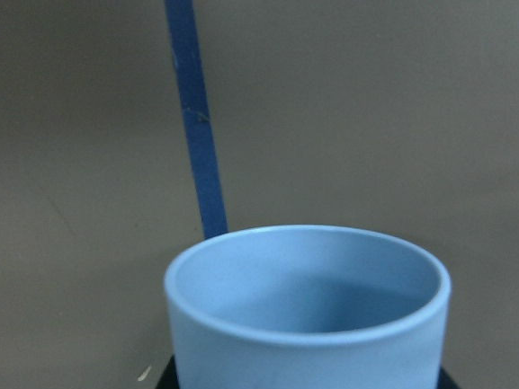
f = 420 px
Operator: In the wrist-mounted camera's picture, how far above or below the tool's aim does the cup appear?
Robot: Up: 0.014 metres.
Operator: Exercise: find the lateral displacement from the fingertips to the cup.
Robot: Right: 0.004 metres.
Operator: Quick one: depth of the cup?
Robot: 0.164 metres.
